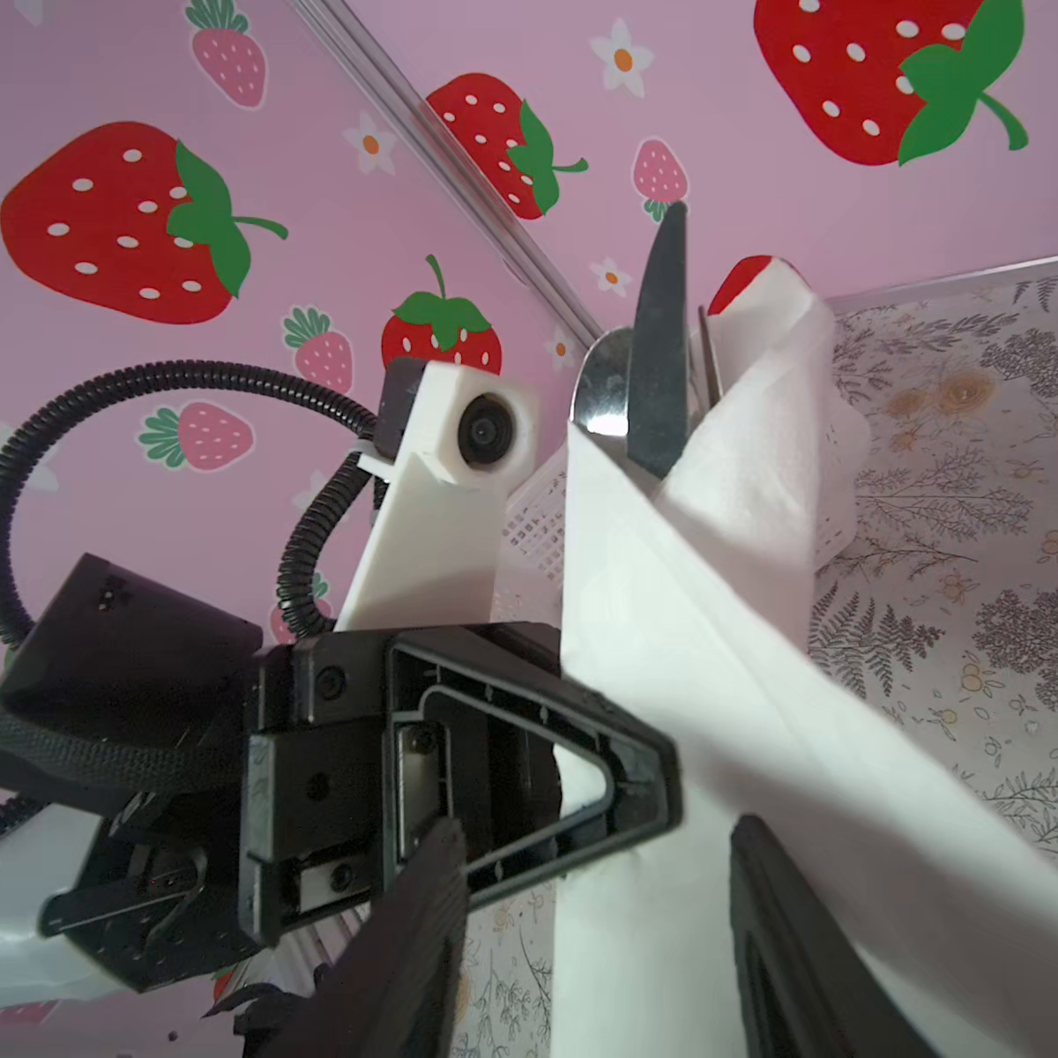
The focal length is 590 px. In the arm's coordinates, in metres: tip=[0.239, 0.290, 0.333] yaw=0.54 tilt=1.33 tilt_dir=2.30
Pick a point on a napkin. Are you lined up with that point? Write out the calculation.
Napkin: pixel (650, 942)
Going straight down, the gripper lands at: (670, 894)
Offset right in the picture ≈ -0.007 m
Offset up in the picture ≈ -0.005 m
Picture right, in the arm's axes = (cos(yaw), sin(yaw)) = (cos(0.54), sin(0.54)) = (0.858, 0.514)
Picture up, in the arm's axes = (-sin(yaw), cos(yaw)) = (-0.514, 0.858)
Move = offset right × picture right + offset up × picture up = -0.007 × (0.858, 0.514) + (-0.005) × (-0.514, 0.858) = (-0.003, -0.008) m
Goal = tip + move = (0.239, 0.290) + (-0.003, -0.008) = (0.236, 0.282) m
Distance to move = √((-0.003)² + (-0.008)²) = 0.009 m
Lined up (within 0.02 m)? 0.009 < 0.02, so yes
